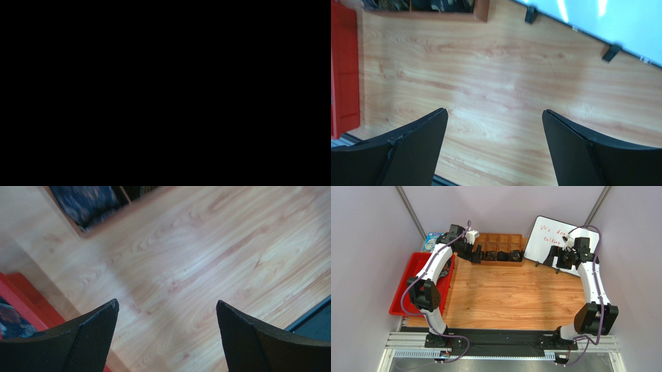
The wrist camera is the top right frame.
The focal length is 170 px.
The whiteboard at (x=607, y=20) lies at roughly 251 mm from the camera.
To line the gripper up with the whiteboard at (x=607, y=20), it needs to move 171 mm to the right.
